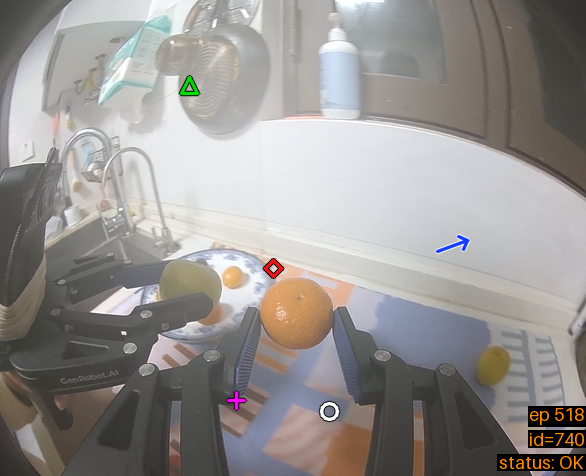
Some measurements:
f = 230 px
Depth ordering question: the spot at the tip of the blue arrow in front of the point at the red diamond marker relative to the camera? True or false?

true

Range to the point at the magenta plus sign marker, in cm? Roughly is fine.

6 cm

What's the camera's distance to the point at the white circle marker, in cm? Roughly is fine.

18 cm

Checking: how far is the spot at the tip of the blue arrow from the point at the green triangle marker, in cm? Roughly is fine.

53 cm

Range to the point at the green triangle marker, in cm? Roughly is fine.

29 cm

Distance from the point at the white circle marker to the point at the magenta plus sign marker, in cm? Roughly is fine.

17 cm

